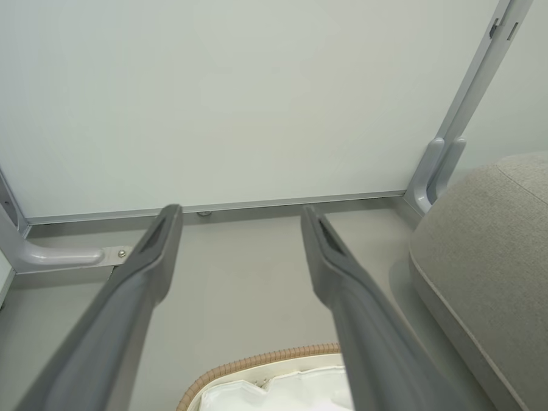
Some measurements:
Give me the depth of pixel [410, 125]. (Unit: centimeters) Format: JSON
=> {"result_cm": 70.8}
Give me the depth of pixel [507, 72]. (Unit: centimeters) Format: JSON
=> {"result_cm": 69.3}
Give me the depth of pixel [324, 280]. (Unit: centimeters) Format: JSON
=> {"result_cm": 9.1}
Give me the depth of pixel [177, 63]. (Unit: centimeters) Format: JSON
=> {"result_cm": 46.7}
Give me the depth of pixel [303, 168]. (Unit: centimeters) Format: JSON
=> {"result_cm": 69.5}
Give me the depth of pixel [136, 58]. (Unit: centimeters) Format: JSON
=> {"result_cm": 44.1}
